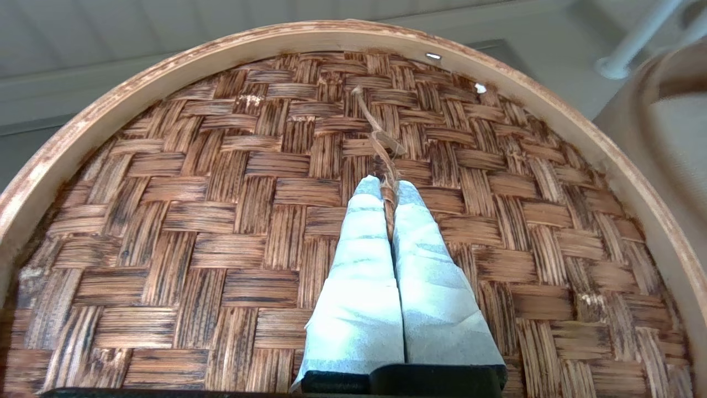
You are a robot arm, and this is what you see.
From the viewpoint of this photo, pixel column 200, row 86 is 179 millimetres away.
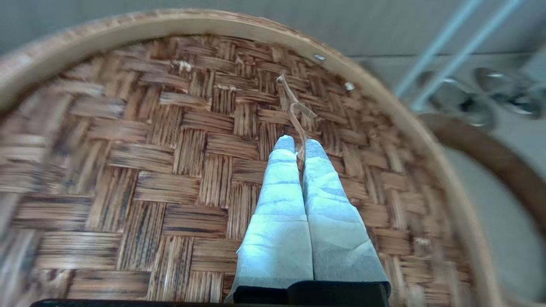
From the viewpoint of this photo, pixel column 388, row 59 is 908 millimetres away.
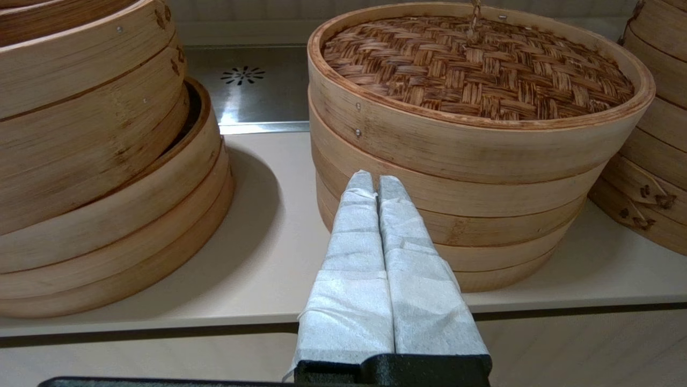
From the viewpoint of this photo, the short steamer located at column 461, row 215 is 258 millimetres away.
